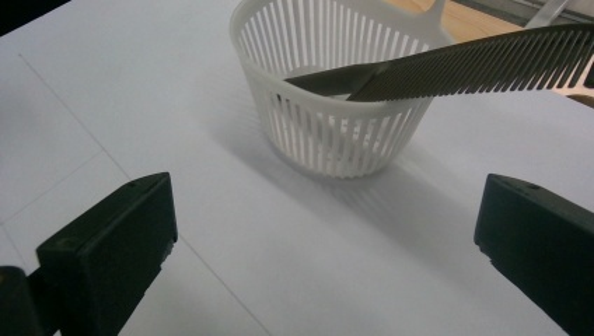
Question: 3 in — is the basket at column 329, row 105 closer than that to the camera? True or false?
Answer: False

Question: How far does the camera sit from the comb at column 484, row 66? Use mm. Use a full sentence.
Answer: In this image, the depth of the comb at column 484, row 66 is roughly 129 mm.

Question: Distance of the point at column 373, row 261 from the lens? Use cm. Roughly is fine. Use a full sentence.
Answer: The range from the camera to the point at column 373, row 261 is 21 cm.

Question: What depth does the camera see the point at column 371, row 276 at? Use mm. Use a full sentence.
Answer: The point at column 371, row 276 is at a depth of 201 mm.

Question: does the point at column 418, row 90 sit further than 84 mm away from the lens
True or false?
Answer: True

